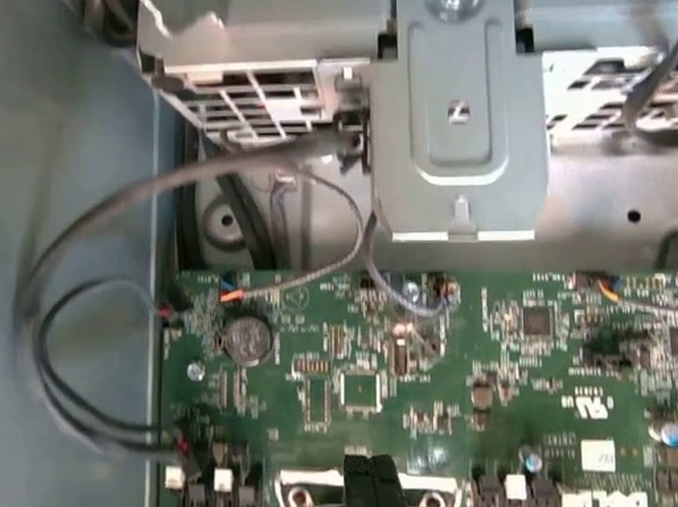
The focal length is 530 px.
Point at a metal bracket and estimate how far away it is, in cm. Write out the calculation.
Position in the image: (457, 110)
Edges: (372, 93), (542, 93)
Apparent span = 542 - 372 = 170 px
Real span: about 4.8 cm
Depth = focal length * real span / apparent span = 530 * 4.8 / 170 = 15.0 cm
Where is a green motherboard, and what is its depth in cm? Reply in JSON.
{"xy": [563, 392], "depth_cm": 21.5}
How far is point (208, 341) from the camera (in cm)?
23.4
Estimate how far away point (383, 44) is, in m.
0.160
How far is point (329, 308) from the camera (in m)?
0.229
